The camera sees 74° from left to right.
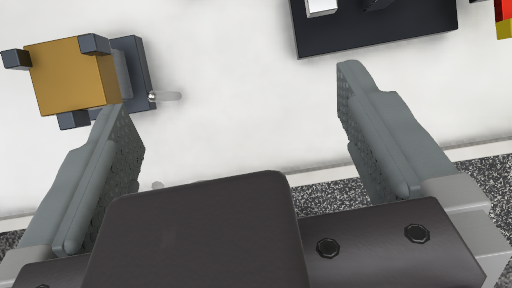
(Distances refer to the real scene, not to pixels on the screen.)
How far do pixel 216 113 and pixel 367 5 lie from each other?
0.849 feet

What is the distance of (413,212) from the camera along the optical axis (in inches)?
2.79

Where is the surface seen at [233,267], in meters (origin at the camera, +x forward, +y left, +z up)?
(0.044, 0.003, -0.016)

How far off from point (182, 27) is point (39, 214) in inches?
17.75

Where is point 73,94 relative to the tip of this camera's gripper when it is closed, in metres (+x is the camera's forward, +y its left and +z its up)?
(0.240, 0.205, 0.042)

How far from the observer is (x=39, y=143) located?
0.544 metres

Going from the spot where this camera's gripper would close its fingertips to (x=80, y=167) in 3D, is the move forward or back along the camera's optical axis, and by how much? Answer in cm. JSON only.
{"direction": "back", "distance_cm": 4.0}

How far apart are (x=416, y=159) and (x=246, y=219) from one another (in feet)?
0.212

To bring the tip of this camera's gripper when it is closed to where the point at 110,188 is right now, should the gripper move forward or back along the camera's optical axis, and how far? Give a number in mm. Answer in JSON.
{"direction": "back", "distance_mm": 32}

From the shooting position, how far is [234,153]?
53.1 cm

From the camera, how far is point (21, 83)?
1.741 feet

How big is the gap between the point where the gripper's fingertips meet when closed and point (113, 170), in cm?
5.9

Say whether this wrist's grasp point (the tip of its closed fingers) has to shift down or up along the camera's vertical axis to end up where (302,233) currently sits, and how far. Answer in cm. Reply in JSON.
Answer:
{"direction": "down", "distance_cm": 3.5}

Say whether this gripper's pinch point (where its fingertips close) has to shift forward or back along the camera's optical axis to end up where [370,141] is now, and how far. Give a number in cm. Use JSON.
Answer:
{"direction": "back", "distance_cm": 5.0}

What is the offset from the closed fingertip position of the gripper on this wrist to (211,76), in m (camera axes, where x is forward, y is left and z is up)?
(0.358, 0.058, 0.086)

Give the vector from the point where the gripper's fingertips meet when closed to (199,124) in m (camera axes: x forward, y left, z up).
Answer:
(0.370, 0.078, 0.014)

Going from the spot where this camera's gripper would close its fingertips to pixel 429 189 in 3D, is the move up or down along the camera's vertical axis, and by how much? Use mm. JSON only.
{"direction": "down", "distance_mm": 28}

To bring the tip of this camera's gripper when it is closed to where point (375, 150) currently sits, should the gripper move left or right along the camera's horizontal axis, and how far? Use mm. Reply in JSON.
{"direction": "right", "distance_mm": 47}

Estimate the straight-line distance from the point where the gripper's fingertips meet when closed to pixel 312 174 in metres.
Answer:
0.365

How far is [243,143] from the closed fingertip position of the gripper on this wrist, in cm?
37.1
